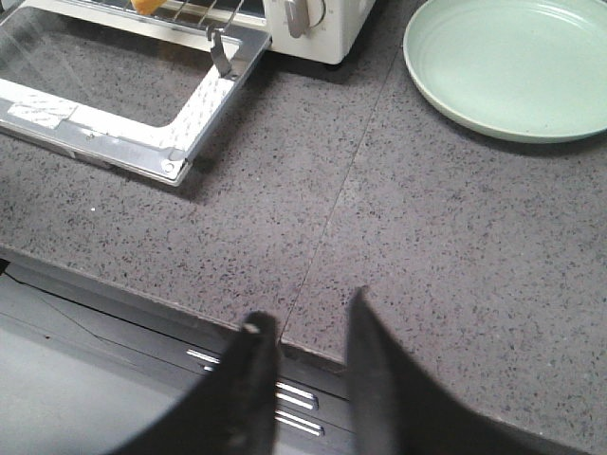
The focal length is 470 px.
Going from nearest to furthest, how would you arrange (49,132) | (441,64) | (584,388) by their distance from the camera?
(584,388) → (49,132) → (441,64)

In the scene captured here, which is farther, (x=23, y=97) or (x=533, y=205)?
(x=23, y=97)

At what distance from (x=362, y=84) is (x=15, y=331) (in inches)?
47.86

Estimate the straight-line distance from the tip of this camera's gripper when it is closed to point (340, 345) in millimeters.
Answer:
187

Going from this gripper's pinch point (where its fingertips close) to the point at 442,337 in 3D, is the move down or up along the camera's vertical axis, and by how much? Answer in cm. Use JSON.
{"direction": "down", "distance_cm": 4.4}

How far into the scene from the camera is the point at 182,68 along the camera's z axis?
442 millimetres

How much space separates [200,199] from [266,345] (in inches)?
11.00

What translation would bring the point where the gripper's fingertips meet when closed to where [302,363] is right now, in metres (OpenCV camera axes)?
(-0.002, 0.066, 0.194)

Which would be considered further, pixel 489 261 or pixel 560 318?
pixel 489 261

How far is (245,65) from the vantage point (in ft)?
1.244

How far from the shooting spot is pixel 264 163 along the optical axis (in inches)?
14.81

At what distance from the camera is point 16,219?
36.3cm

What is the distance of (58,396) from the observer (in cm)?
113.8

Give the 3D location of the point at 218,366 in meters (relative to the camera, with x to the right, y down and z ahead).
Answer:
(-0.015, 0.028, 0.087)

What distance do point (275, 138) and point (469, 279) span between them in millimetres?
187

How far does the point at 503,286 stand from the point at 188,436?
0.938 ft

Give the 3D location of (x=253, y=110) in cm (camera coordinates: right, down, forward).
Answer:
(-4.1, -9.3, 40.8)

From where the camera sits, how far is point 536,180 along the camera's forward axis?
13.81 inches

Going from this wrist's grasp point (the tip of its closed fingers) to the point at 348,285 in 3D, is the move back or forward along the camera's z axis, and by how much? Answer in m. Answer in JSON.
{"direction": "forward", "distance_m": 0.200}

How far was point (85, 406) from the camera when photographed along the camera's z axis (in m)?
1.121

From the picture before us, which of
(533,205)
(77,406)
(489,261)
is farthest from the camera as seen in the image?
(77,406)

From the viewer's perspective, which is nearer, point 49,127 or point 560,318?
point 560,318

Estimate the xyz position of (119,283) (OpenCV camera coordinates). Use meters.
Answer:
(-0.126, 0.047, 0.327)

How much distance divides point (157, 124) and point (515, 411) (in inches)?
13.39

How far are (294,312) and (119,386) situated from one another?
99.9 cm

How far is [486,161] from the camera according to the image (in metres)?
0.363

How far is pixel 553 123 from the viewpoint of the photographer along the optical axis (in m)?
0.371
